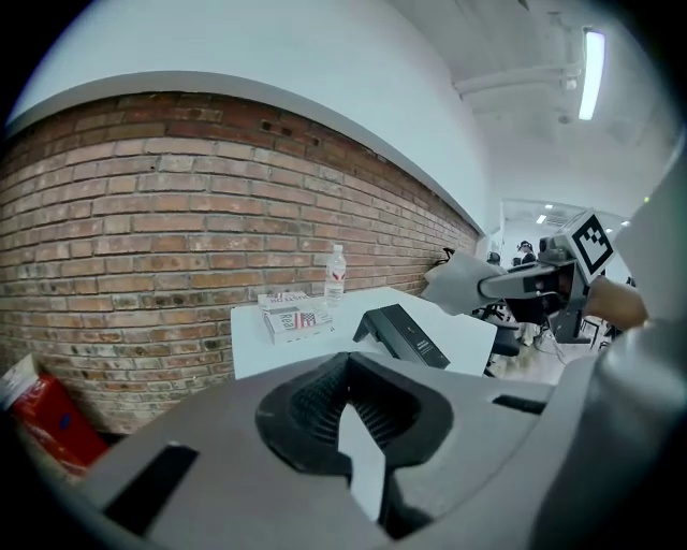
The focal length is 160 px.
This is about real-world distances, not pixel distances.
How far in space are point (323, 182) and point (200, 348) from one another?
2.563 ft

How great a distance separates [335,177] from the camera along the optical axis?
0.615 metres

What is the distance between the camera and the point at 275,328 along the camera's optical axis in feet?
1.175

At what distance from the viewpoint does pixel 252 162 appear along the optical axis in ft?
1.398

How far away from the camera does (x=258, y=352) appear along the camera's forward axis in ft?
1.025

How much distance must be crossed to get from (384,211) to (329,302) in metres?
0.569

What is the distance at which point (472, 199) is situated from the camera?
4.516 ft

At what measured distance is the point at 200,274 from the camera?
40.9cm

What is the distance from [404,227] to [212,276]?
3.256ft

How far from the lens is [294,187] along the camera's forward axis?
1.744 ft

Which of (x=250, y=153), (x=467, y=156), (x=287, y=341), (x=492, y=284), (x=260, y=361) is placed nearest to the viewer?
(x=492, y=284)

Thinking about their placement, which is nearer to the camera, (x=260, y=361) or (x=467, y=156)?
(x=260, y=361)

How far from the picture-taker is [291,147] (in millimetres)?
482

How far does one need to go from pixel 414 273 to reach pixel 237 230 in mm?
1115

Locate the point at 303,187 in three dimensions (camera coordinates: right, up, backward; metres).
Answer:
(-0.156, 0.322, -0.550)

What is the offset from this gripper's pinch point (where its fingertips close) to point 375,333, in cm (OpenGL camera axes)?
(5.5, -7.3, -22.0)

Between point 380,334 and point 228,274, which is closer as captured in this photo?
point 380,334

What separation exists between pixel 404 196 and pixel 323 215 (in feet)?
1.874

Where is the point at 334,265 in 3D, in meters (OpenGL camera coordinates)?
(-0.038, 0.029, -0.562)

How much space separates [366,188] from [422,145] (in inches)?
17.00

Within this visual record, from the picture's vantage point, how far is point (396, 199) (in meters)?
0.862

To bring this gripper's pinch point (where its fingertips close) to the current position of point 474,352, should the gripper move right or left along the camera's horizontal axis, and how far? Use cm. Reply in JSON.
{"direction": "right", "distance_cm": 35.6}

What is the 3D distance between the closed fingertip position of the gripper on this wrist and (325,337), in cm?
32.4

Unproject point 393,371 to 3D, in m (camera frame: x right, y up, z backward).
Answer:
(0.026, -0.052, -0.078)

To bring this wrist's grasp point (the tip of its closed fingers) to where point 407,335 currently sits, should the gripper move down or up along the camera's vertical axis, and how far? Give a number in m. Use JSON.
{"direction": "down", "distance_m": 0.081}

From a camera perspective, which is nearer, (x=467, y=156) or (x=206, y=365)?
(x=206, y=365)

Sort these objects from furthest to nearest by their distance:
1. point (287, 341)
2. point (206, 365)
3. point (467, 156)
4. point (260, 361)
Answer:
point (467, 156)
point (206, 365)
point (287, 341)
point (260, 361)
